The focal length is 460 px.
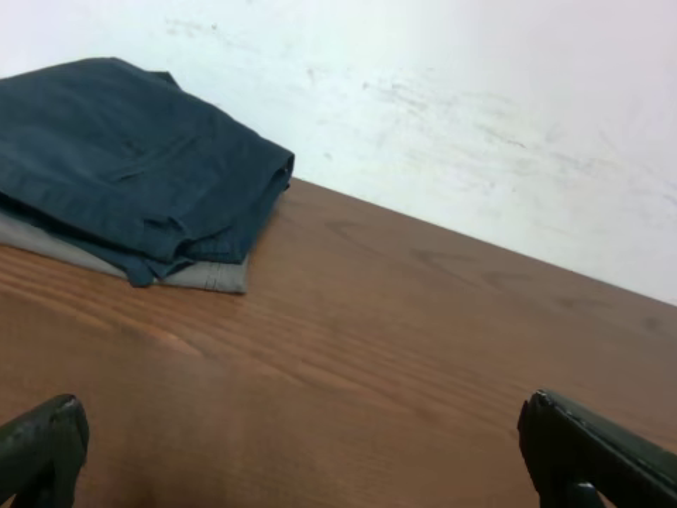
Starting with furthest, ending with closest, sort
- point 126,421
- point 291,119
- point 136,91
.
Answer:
point 291,119 → point 136,91 → point 126,421

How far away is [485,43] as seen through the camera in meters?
0.52

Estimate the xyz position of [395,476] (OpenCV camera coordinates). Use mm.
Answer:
(35, 140, 289)

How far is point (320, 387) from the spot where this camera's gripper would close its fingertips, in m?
0.24

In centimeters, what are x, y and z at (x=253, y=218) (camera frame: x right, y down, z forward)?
(-7.9, -3.3, 41.5)

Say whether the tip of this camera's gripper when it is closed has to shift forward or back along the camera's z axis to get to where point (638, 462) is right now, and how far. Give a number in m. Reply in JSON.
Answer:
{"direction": "back", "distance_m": 0.027}

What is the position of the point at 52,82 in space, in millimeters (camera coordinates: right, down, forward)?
(-255, -153, 389)

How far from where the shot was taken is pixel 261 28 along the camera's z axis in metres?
0.51

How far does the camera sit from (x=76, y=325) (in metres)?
0.29

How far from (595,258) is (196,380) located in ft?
1.95

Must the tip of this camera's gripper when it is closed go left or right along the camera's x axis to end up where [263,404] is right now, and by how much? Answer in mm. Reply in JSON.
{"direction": "left", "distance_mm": 42}

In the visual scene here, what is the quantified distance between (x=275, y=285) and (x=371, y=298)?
0.313 feet

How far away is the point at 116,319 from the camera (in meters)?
0.31

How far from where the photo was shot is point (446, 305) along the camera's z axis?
1.578 feet

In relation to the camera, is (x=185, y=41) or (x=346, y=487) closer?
(x=346, y=487)

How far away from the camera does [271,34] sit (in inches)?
20.25

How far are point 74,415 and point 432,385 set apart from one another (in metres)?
0.32

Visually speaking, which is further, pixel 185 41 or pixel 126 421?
pixel 185 41

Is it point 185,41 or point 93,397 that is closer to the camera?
point 93,397

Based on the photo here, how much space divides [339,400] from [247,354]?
0.238ft

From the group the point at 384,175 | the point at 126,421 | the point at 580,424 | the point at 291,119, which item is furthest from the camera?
the point at 384,175

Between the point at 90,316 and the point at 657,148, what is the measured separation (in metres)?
0.65

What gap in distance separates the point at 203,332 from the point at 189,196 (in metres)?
0.12

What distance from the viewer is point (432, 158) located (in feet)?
1.94

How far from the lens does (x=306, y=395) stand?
316mm

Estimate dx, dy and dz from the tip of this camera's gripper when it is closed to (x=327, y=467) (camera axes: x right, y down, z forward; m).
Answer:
(0.001, 0.095, 0.181)

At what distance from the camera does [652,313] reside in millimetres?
659
